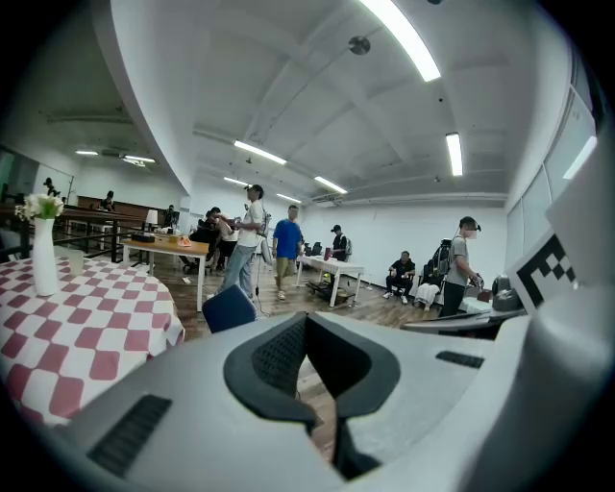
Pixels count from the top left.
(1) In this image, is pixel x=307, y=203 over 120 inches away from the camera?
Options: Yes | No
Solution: Yes
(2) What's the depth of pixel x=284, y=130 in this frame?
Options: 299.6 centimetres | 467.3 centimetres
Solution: 299.6 centimetres
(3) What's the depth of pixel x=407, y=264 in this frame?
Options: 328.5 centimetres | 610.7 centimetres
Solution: 328.5 centimetres
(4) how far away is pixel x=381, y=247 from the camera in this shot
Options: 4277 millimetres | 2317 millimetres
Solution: 4277 millimetres
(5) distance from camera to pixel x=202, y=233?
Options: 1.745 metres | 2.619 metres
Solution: 2.619 metres
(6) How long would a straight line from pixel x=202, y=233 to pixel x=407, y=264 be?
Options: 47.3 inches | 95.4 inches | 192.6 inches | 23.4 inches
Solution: 192.6 inches
